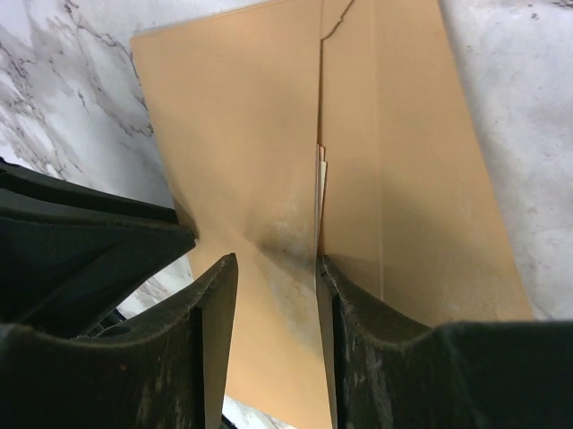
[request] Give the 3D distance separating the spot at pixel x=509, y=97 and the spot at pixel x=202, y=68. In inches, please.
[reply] Roughly 4.4 inches.
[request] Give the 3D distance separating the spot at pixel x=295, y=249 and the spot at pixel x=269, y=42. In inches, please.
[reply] Roughly 3.3 inches.
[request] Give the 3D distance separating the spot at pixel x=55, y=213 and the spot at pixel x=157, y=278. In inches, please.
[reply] Roughly 4.4 inches.
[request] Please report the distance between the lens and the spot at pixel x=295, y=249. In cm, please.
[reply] Roughly 15.4 centimeters.
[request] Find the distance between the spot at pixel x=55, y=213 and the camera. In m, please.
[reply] Roughly 0.131 meters.
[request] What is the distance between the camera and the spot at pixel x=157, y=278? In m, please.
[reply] Roughly 0.235 meters.
